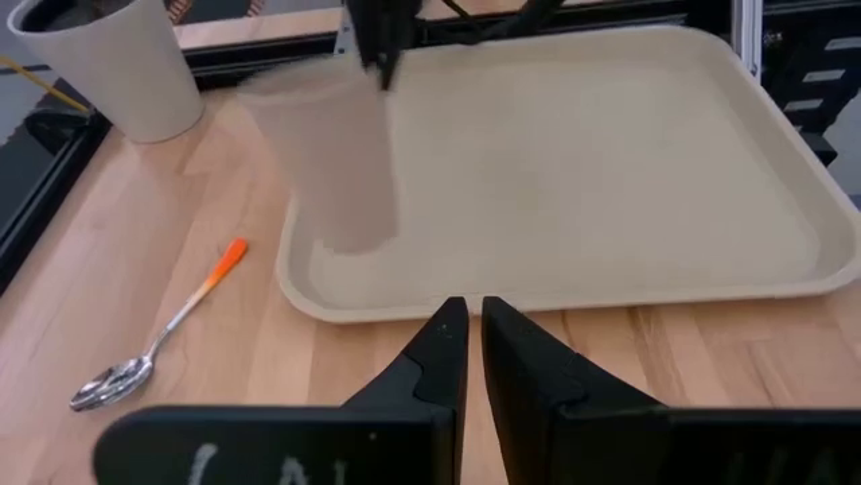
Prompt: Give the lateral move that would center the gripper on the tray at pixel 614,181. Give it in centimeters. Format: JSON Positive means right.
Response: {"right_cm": 15.1}

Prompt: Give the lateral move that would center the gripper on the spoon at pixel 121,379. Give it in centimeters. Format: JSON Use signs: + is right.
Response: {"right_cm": -24.6}

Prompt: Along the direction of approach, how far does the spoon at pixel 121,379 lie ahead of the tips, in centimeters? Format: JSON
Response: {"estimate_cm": 17.4}

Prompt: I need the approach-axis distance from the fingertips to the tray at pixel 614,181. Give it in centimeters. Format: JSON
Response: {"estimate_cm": 29.4}

